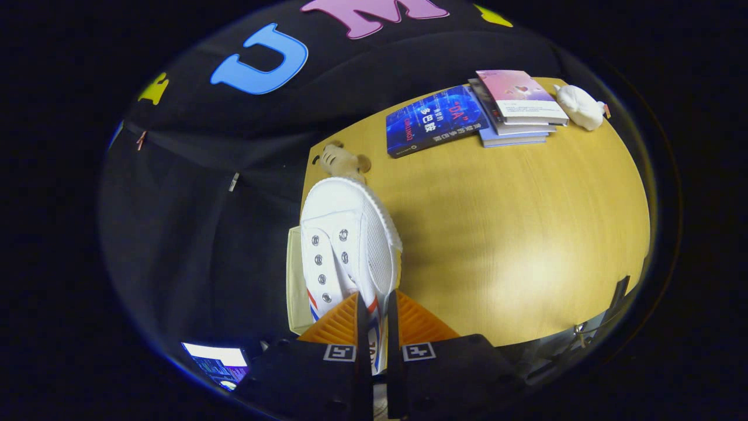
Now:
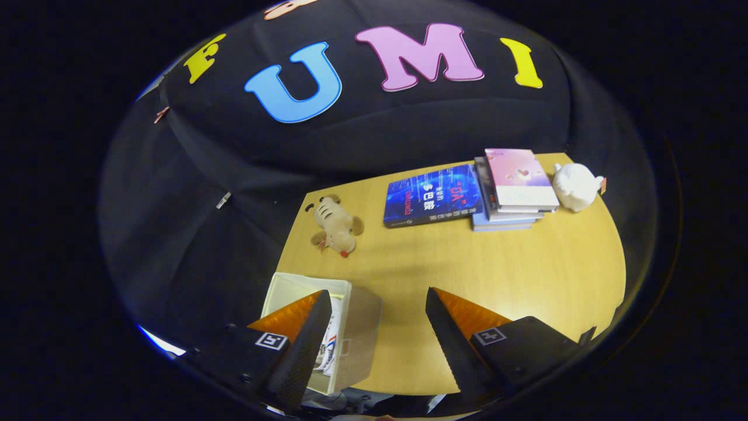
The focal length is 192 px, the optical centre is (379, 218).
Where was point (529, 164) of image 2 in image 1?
[526, 81]
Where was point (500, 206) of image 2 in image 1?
[505, 118]
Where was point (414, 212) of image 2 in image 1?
[417, 136]
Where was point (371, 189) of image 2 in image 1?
[370, 126]
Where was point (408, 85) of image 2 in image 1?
[374, 30]
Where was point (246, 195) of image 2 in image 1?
[254, 169]
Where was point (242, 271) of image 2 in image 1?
[272, 241]
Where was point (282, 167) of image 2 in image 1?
[278, 132]
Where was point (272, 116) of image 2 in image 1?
[248, 92]
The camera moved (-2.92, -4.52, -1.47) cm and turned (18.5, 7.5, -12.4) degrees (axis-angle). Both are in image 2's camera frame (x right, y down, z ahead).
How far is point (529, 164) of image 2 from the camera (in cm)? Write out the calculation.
Same point in image 1: (526, 81)
Lens distortion: too large to triangulate
Estimated depth ≈ 40.0 cm
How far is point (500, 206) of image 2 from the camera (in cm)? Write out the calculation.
Same point in image 1: (505, 118)
Lens distortion: too large to triangulate
Estimated depth ≈ 36.7 cm
